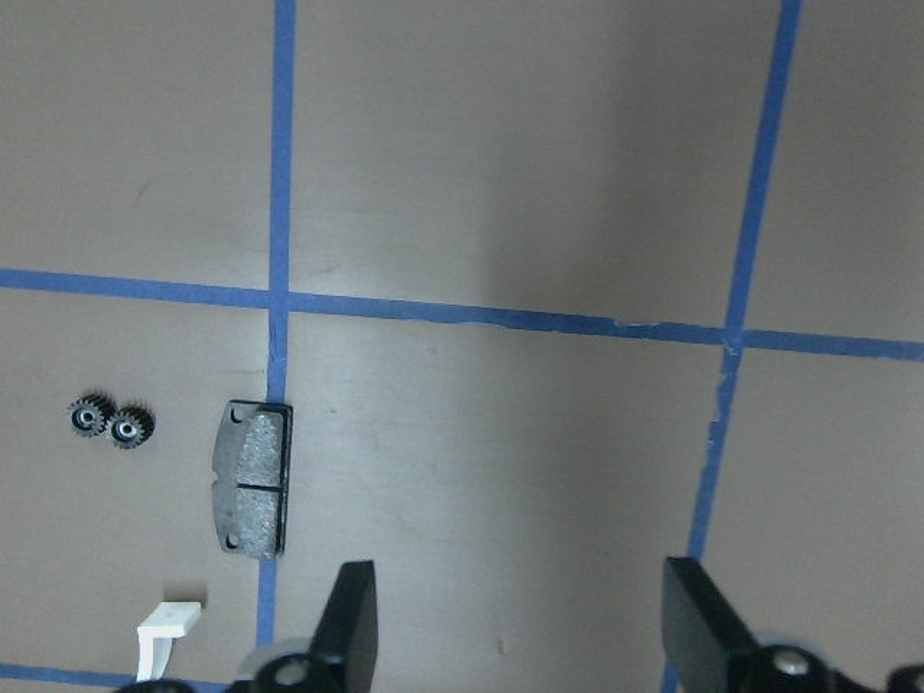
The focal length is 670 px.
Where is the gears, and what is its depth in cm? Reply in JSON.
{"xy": [111, 422], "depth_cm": 35.7}
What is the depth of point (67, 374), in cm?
36.4
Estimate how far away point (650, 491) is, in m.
0.373
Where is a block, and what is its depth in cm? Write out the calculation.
Pixel: (254, 477)
Endpoints: (245, 557), (255, 401)
Size in pixels = sqrt((255 - 245)^2 + (557 - 401)^2) = 156 px
Physical size ≈ 9.0 cm
Distance = focal length * physical size / size in pixels = 670 * 9.0 / 156 = 38.7 cm
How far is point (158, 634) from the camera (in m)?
0.364
